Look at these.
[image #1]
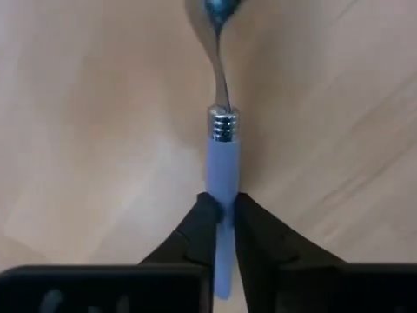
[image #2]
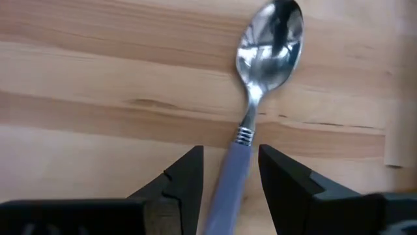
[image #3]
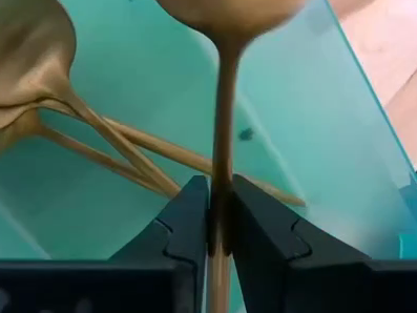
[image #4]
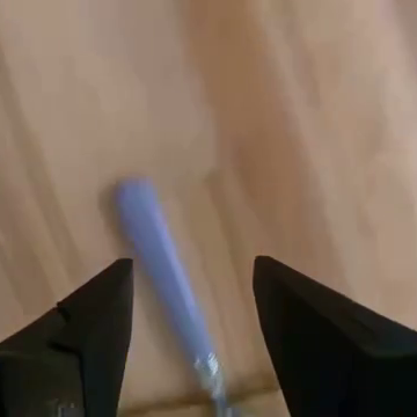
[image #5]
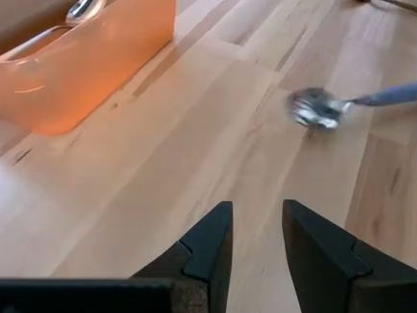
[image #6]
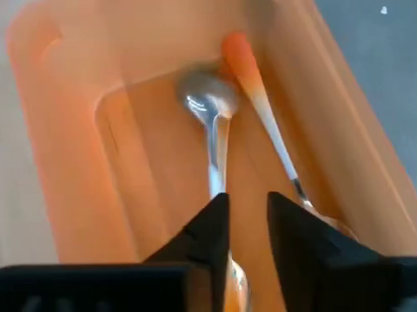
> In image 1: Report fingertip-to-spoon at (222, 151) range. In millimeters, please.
29
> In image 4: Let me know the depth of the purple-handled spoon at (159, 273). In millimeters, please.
170
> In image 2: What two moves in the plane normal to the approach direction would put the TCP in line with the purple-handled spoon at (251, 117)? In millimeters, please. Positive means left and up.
-12, 12
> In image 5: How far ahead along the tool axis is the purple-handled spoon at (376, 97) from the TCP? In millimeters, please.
166
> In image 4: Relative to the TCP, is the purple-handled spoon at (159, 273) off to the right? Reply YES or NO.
NO
